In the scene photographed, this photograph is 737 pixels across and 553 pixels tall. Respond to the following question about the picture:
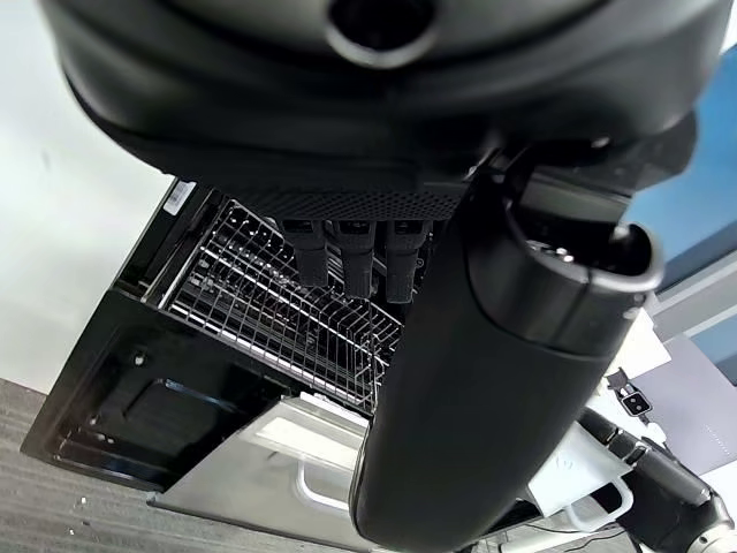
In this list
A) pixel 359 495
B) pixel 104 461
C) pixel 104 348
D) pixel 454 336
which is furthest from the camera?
pixel 104 461

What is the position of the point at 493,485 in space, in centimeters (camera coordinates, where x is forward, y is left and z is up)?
(8.4, -2.6, -4.7)

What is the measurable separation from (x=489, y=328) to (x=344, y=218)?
4.3 cm

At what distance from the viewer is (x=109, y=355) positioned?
0.263m

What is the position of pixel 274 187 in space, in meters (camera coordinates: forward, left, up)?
(0.066, 0.021, 0.019)

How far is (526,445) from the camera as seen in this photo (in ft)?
0.248

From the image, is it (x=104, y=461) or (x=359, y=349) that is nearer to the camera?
(x=104, y=461)

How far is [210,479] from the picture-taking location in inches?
14.38

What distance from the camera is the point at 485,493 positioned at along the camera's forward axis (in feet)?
0.281

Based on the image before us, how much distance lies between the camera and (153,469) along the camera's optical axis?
0.353 meters

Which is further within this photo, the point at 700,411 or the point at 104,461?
the point at 700,411

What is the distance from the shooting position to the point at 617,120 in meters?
0.049

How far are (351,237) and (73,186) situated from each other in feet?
1.550

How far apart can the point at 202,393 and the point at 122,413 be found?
0.244 ft

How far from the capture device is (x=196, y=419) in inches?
12.41

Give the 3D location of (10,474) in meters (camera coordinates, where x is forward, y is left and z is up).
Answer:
(0.542, 0.595, -0.295)

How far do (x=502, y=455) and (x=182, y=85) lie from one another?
0.294 feet

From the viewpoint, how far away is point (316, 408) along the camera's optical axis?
1.001 ft

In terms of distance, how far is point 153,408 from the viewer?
0.301m

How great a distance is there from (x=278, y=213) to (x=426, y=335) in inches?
1.71

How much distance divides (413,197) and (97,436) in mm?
393

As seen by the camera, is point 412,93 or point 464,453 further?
point 464,453

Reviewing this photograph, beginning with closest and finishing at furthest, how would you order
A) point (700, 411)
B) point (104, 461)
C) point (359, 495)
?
point (359, 495) < point (104, 461) < point (700, 411)
